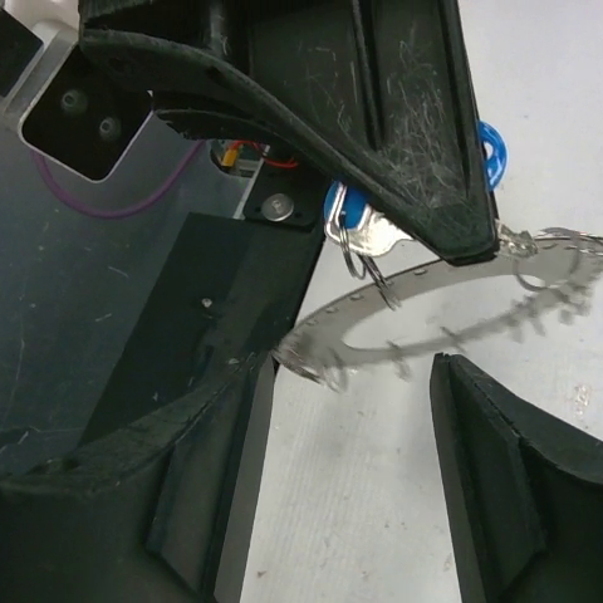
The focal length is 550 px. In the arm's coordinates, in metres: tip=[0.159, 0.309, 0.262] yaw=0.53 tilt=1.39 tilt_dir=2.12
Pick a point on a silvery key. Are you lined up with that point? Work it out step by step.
Silvery key: at (378, 233)
Going straight down, the gripper lands at: (402, 510)
Gap right in the image ≈ 0.011 m (measured parallel to the ground, though from here the point appears left of the landing spot)
Gap up in the image ≈ 0.025 m
Image right, in the arm's axes = (cos(yaw), sin(yaw)) = (cos(0.53), sin(0.53)) = (0.863, 0.506)
Image up, in the arm's axes = (-sin(yaw), cos(yaw)) = (-0.506, 0.863)
Move = gap right × image right + gap up × image up = 0.011 × (0.863, 0.506) + 0.025 × (-0.506, 0.863) = (-0.003, 0.027) m
Target = tip + move = (0.159, 0.309) + (-0.003, 0.027) = (0.156, 0.336) m
Distance to move = √((-0.003)² + 0.027²) = 0.027 m
Lined up (within 0.02 m)? 0.027 ≥ 0.02, so no
